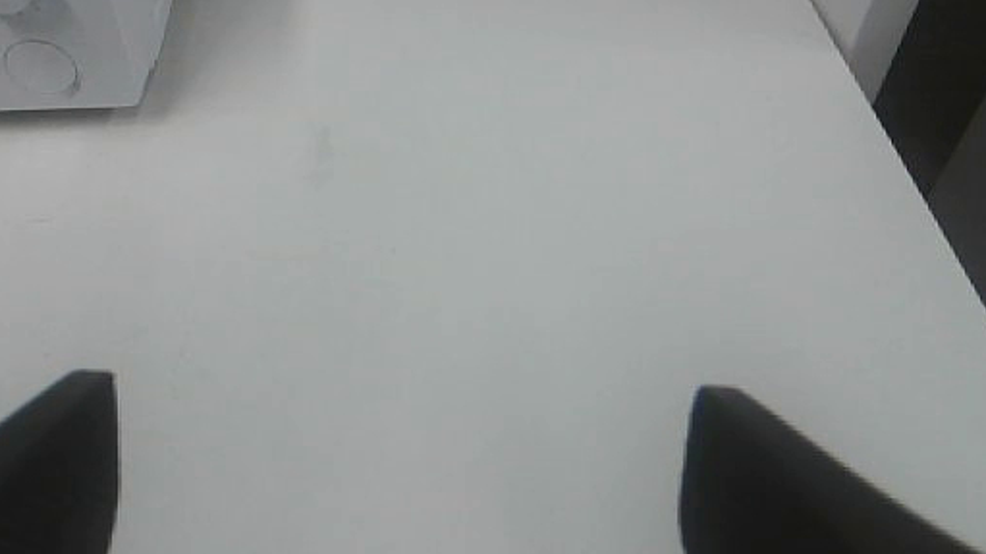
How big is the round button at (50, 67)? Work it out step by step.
Actual size ≈ 3.5 cm
Edge pixels: (6, 67), (76, 67)
Size in pixels = 76 - 6 = 70 px
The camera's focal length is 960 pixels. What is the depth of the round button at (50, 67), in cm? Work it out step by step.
Depth = focal length · actual size / size in pixels = 960 · 3.5 / 70 = 48.0 cm
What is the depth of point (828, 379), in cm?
41.1
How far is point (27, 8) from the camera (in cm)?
47.5
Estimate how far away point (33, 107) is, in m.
0.520
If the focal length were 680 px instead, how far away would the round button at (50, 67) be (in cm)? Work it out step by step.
Depth = focal length · actual size / size in pixels = 680 · 3.5 / 70 = 34.0 cm
